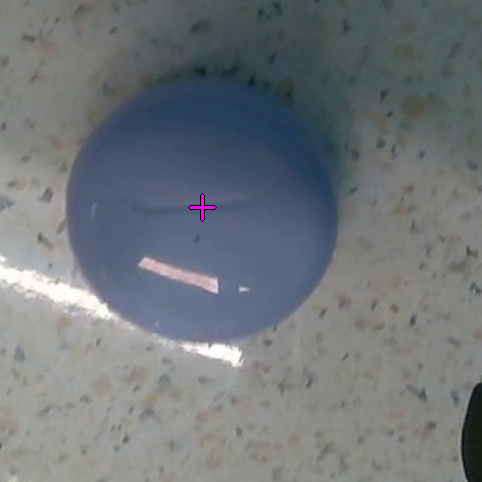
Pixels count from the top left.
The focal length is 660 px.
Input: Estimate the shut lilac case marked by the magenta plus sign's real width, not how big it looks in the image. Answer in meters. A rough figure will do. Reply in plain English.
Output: The physical width of the shut lilac case marked by the magenta plus sign comes out to 0.05 m.
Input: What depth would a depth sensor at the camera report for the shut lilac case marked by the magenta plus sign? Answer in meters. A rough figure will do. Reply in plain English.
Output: The shut lilac case marked by the magenta plus sign appears at a camera distance of 0.11 m.
